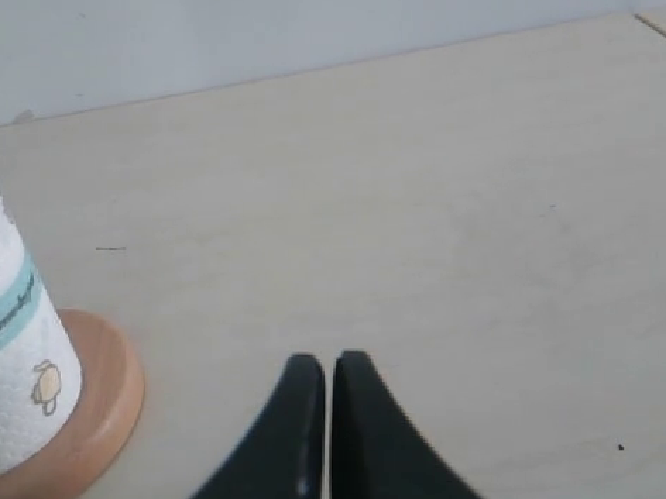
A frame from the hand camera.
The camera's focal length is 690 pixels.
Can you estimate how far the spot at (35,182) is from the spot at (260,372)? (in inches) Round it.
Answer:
12 in
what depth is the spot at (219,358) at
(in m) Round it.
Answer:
0.38 m
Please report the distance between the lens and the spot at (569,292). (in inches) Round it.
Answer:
15 in
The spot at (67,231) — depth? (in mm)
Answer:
500 mm
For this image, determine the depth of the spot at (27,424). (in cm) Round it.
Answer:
30 cm
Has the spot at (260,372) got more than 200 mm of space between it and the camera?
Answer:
yes
